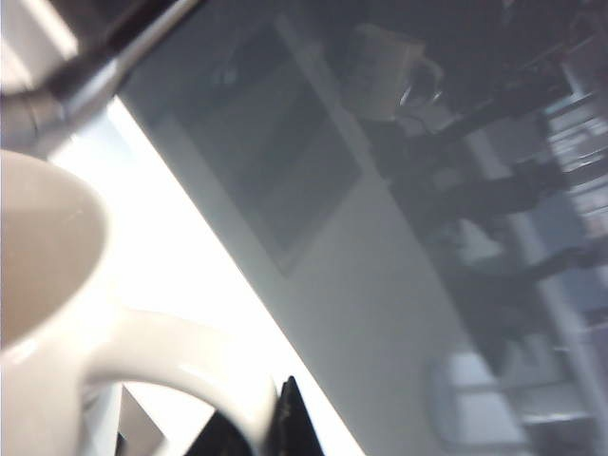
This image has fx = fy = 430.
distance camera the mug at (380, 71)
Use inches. 10.9 in.
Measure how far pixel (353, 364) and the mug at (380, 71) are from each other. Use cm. 26.3 cm.
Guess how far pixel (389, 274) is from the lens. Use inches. 13.8 in.
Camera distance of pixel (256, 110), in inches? 12.5 in.
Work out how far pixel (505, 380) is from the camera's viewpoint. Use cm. 36.6 cm.
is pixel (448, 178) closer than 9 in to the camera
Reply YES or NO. NO.
